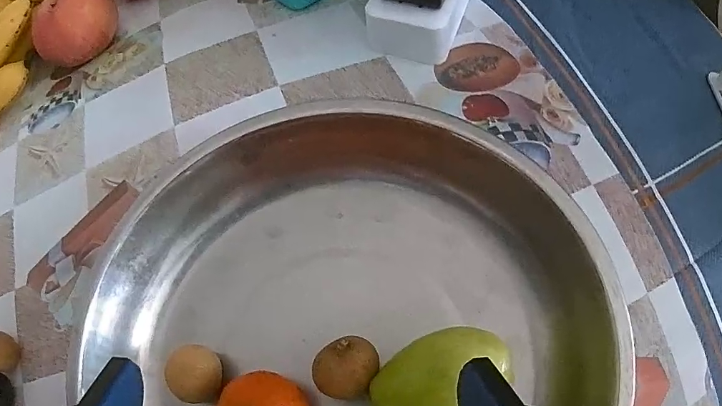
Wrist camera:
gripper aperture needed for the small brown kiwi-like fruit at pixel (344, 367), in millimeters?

22 mm

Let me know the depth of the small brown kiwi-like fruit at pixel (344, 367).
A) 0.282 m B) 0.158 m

B

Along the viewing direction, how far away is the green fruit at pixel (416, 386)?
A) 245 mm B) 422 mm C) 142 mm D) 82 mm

C

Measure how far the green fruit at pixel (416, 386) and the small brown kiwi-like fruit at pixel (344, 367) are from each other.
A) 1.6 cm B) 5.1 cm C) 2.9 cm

C

